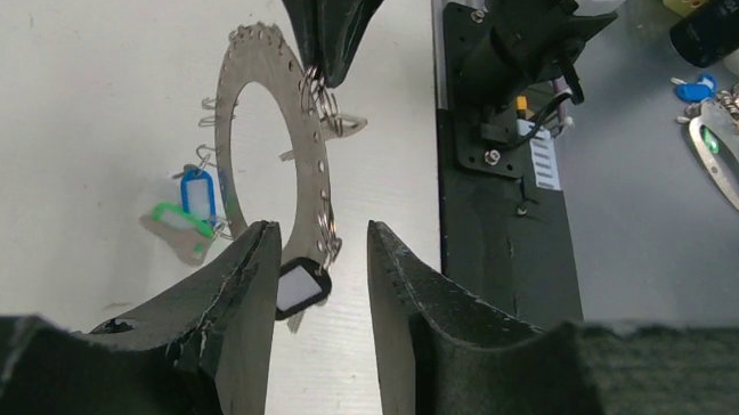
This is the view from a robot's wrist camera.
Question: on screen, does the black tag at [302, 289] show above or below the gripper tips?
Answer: below

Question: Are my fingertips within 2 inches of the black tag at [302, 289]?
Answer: no

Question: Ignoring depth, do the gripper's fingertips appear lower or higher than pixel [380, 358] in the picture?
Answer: higher

